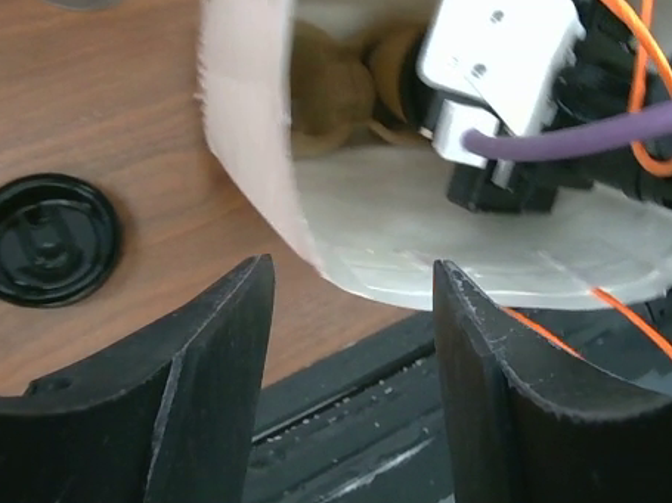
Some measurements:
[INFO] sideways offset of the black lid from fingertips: Left by 0.220 metres.
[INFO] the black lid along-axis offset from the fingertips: 0.146 metres.
